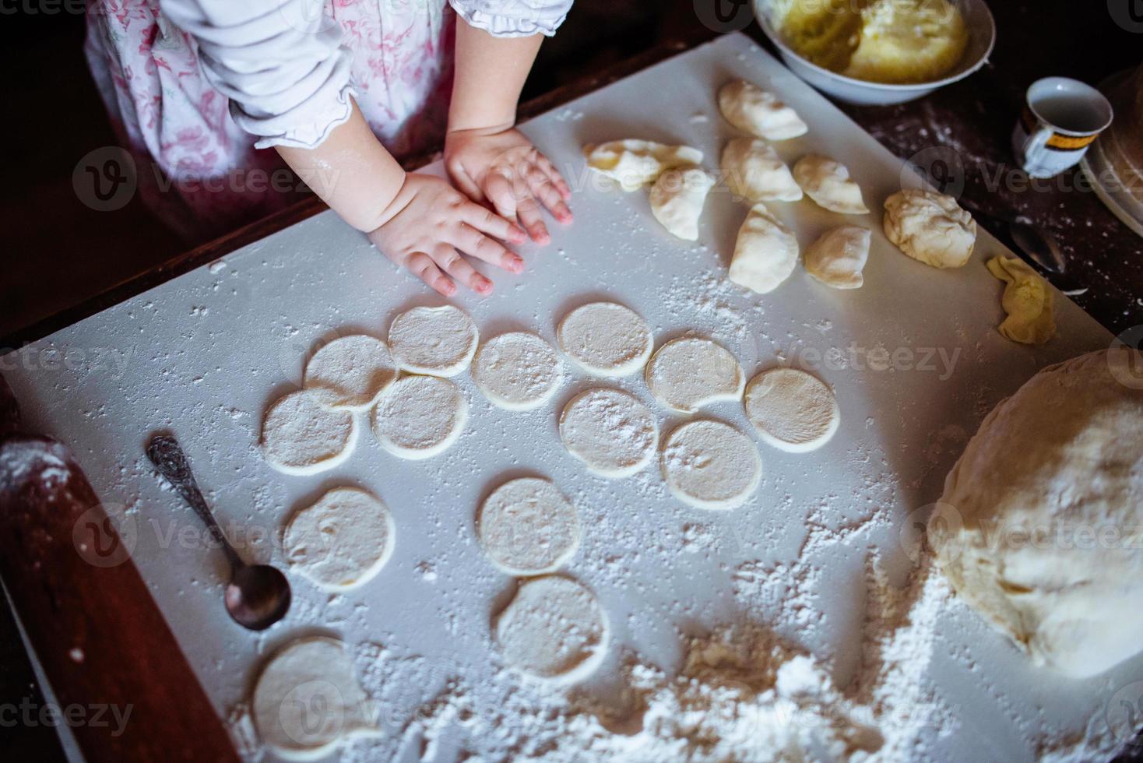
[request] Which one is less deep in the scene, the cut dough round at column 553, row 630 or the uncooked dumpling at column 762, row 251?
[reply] cut dough round
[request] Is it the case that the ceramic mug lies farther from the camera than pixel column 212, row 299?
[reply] Yes.
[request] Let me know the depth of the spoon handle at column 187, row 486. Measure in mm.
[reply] 540
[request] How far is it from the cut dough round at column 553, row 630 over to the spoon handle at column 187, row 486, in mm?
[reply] 228
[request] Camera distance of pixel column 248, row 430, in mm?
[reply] 566
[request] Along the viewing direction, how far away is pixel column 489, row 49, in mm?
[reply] 646
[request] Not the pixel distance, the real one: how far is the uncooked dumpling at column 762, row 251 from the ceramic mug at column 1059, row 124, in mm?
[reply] 271
